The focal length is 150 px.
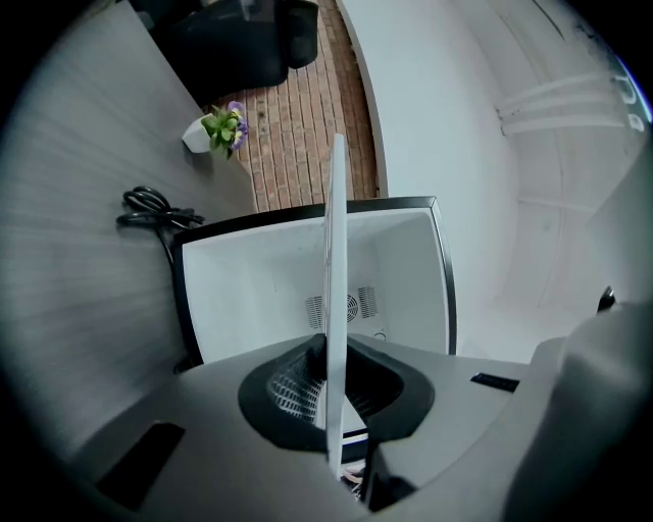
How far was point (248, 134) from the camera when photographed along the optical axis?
0.600m

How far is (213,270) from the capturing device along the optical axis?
0.787 feet

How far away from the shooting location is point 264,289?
0.388 metres

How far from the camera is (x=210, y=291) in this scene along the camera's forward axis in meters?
0.227

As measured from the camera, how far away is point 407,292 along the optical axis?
1.016 feet

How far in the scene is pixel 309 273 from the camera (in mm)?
405

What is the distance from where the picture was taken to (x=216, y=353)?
8.15 inches

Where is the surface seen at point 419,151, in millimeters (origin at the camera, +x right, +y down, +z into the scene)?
(473, -558, 618)

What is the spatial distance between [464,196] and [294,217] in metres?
1.087

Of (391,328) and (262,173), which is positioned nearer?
(391,328)

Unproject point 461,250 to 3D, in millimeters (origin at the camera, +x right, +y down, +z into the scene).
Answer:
(891, -66, 827)

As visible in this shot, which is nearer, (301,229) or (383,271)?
(301,229)

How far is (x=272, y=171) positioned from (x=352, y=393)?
855 millimetres

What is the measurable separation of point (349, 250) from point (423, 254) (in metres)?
0.206

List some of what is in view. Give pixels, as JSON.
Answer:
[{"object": "shelf", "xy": [333, 296]}]

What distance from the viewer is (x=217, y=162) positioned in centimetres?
36.8

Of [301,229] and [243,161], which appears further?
[243,161]

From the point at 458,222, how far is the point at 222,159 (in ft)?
3.995
